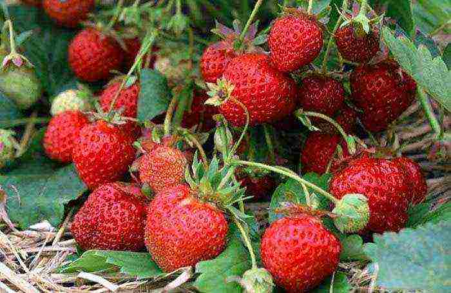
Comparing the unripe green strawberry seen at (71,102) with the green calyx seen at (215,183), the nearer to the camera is the green calyx.
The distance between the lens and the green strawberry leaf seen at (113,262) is 15.4in.
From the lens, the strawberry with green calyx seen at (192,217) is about 15.1in away.
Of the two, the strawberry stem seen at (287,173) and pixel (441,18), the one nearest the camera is the strawberry stem seen at (287,173).
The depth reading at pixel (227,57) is 17.6in.
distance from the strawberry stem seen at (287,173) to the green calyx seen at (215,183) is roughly 1.2in
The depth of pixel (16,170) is 19.8in.
